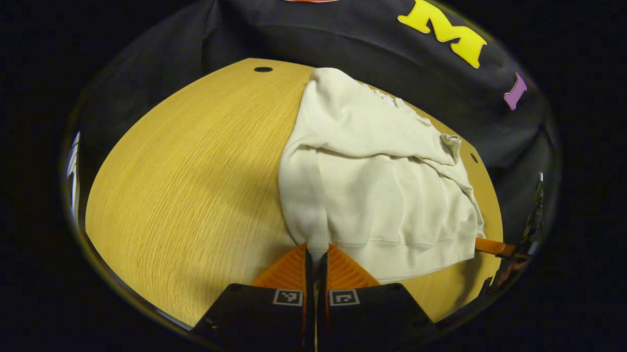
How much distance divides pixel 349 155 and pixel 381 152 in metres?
0.054

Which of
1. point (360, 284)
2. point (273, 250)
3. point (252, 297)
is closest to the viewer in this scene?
point (252, 297)

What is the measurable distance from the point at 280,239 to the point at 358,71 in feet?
1.735

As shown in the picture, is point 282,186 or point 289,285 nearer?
point 289,285

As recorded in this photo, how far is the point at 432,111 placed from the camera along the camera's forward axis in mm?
462

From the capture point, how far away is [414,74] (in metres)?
0.364

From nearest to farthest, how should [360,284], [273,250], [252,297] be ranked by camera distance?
[252,297] < [360,284] < [273,250]

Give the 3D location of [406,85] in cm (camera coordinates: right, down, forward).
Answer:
(30.6, -34.7, 41.0)

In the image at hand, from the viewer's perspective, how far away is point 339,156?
8.32 inches

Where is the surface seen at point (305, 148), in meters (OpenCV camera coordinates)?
(-0.010, -0.039, 0.202)

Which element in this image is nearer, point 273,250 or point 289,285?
point 289,285

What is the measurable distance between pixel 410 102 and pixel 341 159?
0.490 meters

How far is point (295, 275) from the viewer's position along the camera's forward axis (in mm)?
81

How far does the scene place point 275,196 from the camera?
170 mm

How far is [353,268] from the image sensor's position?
0.089 metres

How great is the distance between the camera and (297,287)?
0.068 meters

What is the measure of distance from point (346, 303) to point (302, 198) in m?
0.120

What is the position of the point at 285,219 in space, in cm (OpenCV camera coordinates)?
(-2.8, 4.8, 15.5)

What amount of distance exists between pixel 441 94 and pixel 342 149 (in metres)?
0.552

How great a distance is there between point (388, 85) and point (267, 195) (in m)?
0.529

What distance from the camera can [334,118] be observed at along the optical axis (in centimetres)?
24.7

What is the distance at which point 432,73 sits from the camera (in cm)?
34.6

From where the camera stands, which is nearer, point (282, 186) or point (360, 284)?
point (360, 284)
